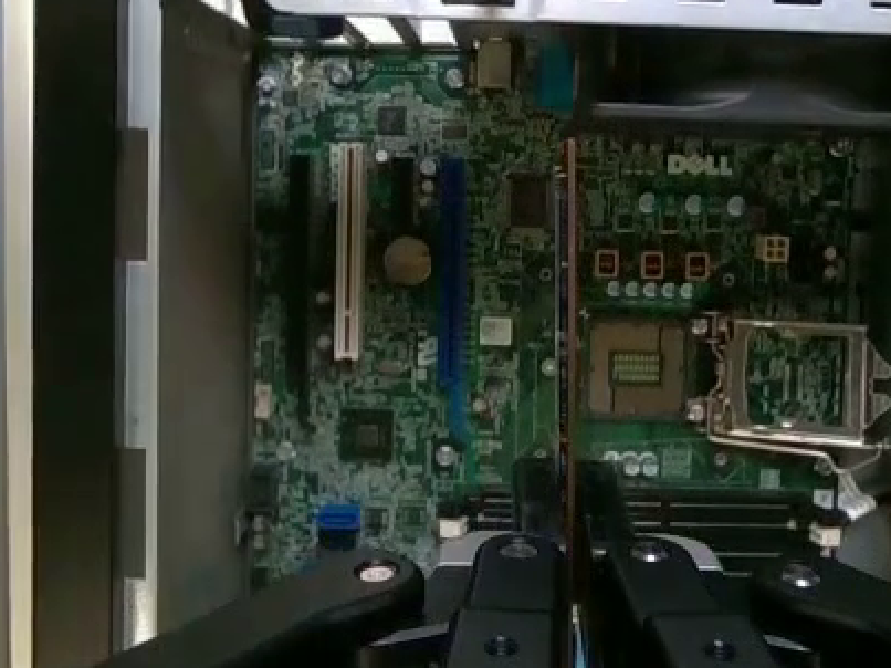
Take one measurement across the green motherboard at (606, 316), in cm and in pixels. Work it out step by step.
True size: about 24.5 cm
Opposite edges: (256, 310), (853, 321)
Apparent size = sqrt((853 - 256)^2 + (321 - 310)^2) = 597 px
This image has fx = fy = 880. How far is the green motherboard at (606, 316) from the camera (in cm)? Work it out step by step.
Distance = focal length * true size / apparent size = 880 * 24.5 / 597 = 36.1 cm
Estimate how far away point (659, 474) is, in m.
0.36
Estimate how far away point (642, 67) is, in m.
0.22
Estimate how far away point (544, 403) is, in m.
0.36
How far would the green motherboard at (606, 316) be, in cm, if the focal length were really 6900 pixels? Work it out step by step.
Distance = focal length * true size / apparent size = 6900 * 24.5 / 597 = 283.2 cm
